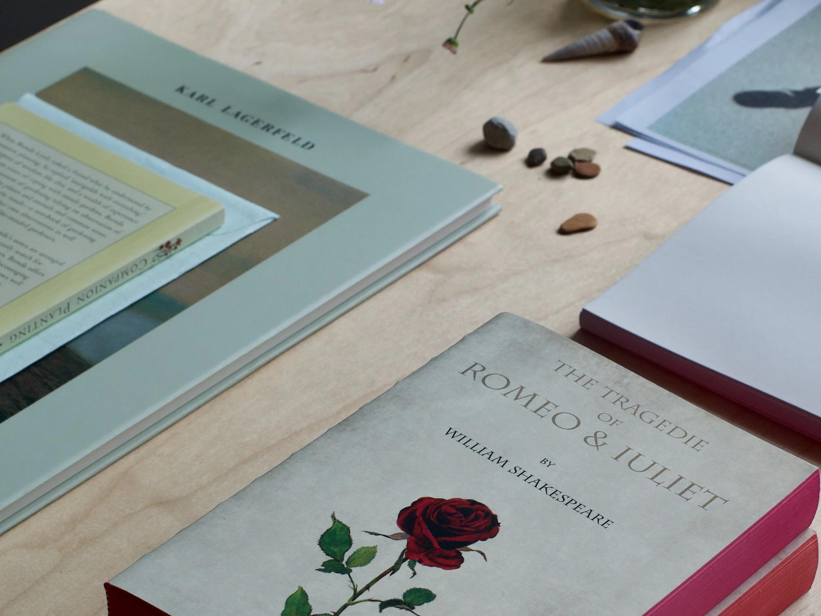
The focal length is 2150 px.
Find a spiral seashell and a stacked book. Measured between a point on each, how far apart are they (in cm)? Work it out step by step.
Spiral seashell: pixel (600, 42), depth ≈ 107.0 cm
Stacked book: pixel (462, 594), depth ≈ 76.4 cm
Gap in the image plane ≈ 24.1 cm
Depth gap = 107.0 − 76.4 = 30.6 cm
Straight-line distance = √(gap in the image plane² + depth gap²) = √(24.1² + 30.6²) = 39.0 cm
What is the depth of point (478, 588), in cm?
76.5
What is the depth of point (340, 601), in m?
0.76
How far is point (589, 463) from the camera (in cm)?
80.5
